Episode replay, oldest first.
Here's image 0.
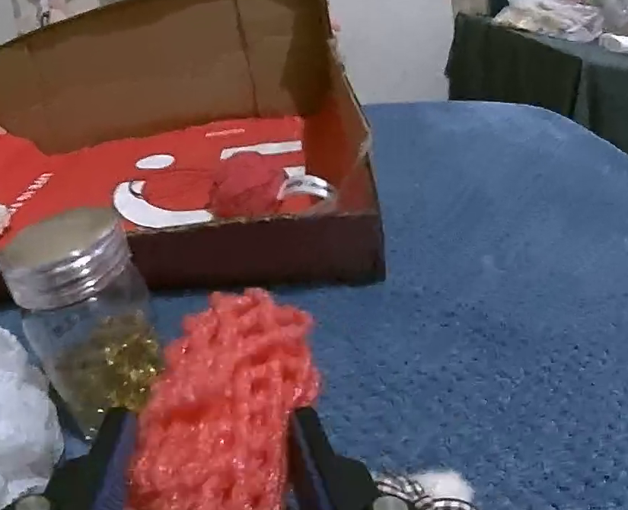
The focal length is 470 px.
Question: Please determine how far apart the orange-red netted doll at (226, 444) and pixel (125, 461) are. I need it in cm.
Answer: 2.4 centimeters

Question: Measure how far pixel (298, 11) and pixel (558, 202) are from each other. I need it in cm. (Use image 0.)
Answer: 25.6 centimeters

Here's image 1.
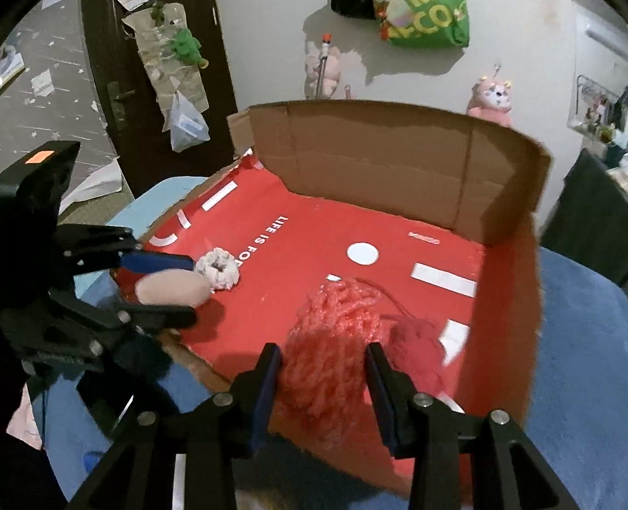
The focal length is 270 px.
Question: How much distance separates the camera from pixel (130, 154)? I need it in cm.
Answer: 97.4 centimeters

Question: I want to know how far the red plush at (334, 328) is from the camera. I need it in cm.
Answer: 11.2 centimeters

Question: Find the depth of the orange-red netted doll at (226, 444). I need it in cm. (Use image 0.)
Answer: 10.2 centimeters

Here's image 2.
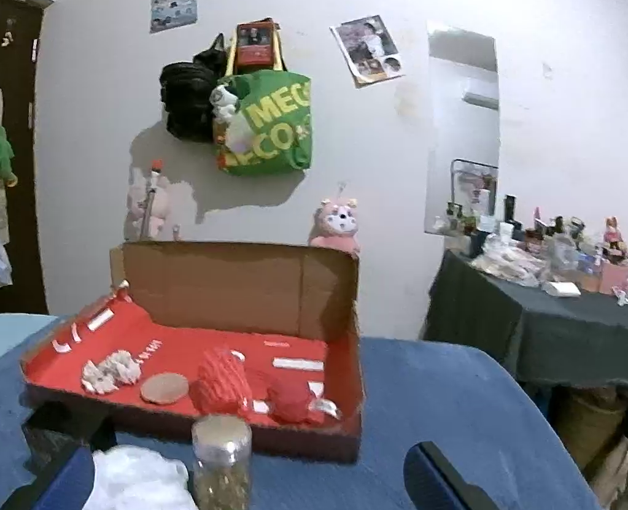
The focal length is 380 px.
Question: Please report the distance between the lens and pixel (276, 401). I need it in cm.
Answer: 34.7 centimeters

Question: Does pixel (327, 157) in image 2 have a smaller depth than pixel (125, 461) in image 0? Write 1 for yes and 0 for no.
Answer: 0

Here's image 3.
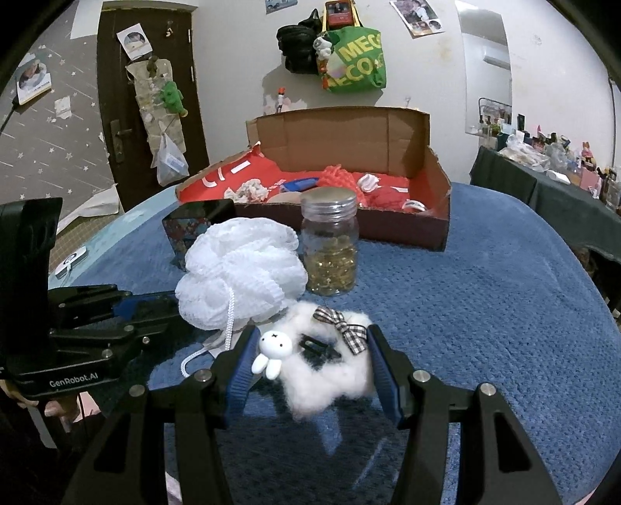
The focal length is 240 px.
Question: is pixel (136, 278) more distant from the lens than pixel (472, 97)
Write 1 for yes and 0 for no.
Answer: 0

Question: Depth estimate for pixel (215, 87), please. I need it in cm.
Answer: 118.4 centimeters

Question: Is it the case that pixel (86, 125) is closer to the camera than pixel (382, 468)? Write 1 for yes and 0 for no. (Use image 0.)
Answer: 0

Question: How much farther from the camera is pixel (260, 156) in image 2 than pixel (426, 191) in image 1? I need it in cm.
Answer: 98.7 centimeters

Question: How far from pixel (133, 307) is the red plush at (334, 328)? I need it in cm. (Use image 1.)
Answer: 11.7 centimeters

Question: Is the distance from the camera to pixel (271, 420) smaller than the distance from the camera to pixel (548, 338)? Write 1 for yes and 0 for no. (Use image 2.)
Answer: 1

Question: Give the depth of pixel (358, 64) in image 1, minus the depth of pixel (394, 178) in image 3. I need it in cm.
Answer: 53.4 centimeters

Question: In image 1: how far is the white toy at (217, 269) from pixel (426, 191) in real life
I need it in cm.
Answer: 23.1 centimeters

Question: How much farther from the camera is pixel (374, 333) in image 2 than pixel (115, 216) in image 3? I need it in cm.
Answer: 59.7 centimeters

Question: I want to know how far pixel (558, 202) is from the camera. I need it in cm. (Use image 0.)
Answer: 27.0 centimeters

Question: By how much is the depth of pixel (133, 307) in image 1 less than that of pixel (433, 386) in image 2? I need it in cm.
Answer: 31.5 centimeters

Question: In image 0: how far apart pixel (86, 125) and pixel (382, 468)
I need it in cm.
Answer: 42.3 centimeters

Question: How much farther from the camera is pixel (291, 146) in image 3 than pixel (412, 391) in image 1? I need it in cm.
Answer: 37.4 centimeters

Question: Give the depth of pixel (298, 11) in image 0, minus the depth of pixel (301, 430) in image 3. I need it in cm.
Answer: 26.2 centimeters

